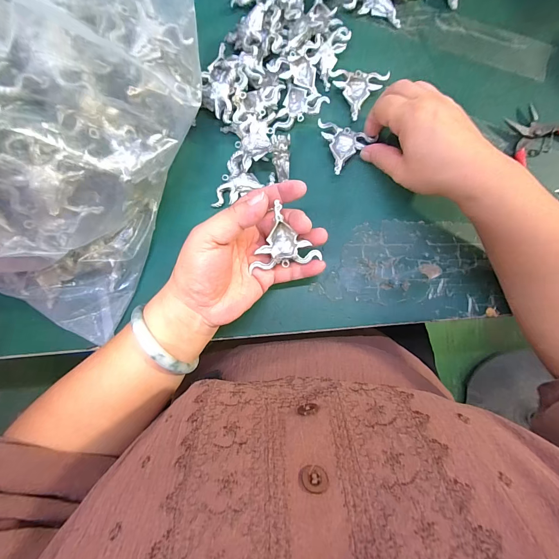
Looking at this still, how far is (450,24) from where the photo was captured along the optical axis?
32.7 cm

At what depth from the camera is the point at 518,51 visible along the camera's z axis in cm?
32.1

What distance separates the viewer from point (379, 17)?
0.33m

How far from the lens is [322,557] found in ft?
0.43

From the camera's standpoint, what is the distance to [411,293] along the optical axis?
0.969 feet

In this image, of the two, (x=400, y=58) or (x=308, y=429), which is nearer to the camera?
(x=308, y=429)

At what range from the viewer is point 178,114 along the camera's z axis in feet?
0.92

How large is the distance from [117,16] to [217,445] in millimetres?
320

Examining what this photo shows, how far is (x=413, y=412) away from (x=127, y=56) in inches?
12.74

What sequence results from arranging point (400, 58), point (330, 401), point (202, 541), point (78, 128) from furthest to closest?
point (400, 58), point (78, 128), point (330, 401), point (202, 541)

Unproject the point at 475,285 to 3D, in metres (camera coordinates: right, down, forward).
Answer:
(0.188, 0.005, 0.295)

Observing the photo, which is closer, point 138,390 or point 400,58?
point 138,390

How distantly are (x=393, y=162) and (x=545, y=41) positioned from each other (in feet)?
0.76

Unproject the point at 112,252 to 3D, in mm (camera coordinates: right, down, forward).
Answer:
(-155, -25, 285)

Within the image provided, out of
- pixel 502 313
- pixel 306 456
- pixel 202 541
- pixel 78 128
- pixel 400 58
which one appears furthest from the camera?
pixel 400 58

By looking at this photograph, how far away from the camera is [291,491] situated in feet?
0.48

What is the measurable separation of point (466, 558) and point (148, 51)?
372 mm

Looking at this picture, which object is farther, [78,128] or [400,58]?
[400,58]

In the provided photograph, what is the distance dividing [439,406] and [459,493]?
52 mm

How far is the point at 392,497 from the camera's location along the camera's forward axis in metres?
0.14

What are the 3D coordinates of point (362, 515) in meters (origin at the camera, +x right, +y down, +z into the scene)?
(0.039, 0.109, 0.142)

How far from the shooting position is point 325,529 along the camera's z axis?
138 mm

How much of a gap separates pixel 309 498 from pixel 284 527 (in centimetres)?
1.7
